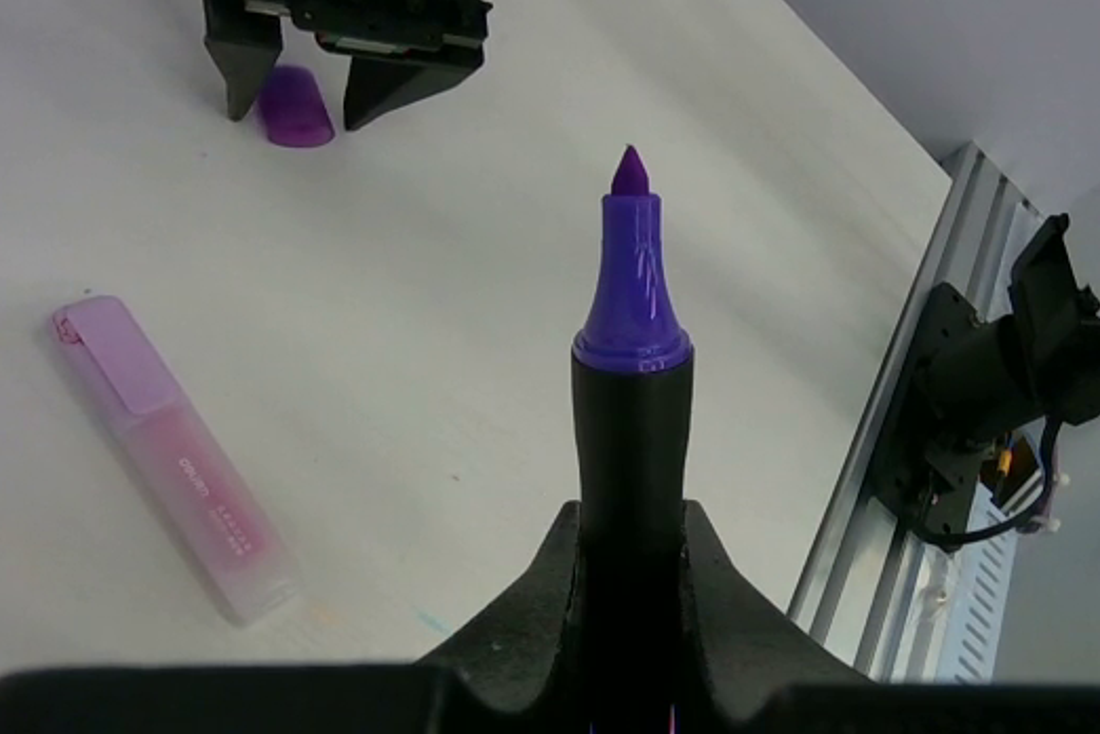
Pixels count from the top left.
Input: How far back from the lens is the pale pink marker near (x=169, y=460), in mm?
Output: Depth: 258 mm.
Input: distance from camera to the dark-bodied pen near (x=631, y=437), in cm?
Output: Approximately 10.8 cm.
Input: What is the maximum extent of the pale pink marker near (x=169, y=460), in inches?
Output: Looks like 4.5 in.
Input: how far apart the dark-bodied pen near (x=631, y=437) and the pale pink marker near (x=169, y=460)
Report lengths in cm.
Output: Just about 21.1 cm.
